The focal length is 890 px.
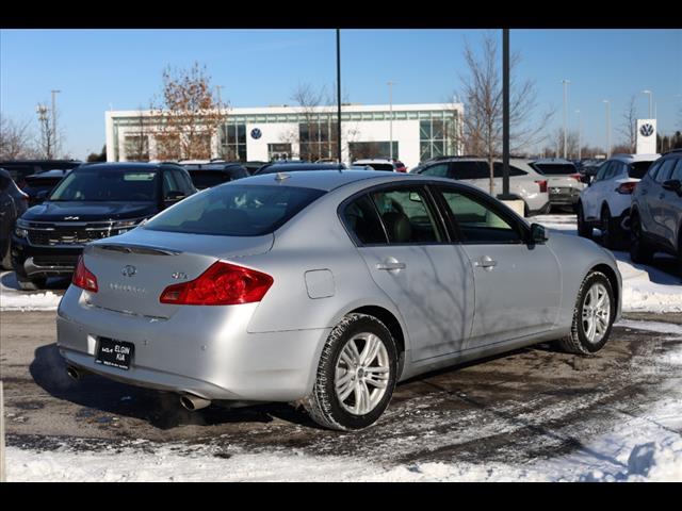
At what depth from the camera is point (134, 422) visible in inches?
226

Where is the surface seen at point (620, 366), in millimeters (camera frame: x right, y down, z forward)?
(2273, 905, 7195)

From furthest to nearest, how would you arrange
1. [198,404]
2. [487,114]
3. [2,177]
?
[487,114]
[2,177]
[198,404]

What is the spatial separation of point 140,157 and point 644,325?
54424mm

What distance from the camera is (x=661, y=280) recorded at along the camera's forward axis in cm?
1195

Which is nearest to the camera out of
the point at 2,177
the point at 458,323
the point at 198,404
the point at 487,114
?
the point at 198,404

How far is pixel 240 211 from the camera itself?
5883 millimetres

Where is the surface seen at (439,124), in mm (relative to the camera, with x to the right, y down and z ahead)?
(8014, -10699, 72000)

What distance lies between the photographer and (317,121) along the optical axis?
57.2 metres

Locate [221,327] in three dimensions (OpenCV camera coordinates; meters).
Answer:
(-0.66, 0.40, 4.90)

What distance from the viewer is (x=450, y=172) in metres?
23.4

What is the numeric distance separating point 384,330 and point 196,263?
4.22 feet

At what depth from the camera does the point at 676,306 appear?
398 inches

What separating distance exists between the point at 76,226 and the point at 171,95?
39445 mm

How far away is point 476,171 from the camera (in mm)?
23703

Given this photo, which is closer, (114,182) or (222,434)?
(222,434)

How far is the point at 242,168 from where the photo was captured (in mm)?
19203

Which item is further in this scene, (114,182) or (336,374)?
(114,182)

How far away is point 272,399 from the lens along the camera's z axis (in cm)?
510

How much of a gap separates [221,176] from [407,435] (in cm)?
1347

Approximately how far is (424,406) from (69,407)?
245 cm

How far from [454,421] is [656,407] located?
140 cm

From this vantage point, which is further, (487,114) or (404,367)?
(487,114)
